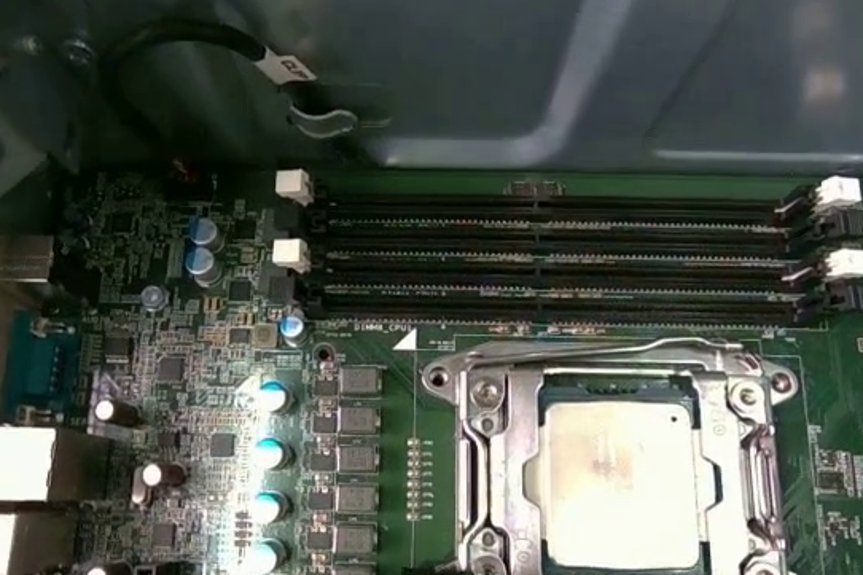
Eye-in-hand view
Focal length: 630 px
The breadth of the silver-topped square cpu near (623,481) is about 48 millimeters.
The distance from the camera to the silver-topped square cpu near (623,481) is 160 millimeters.
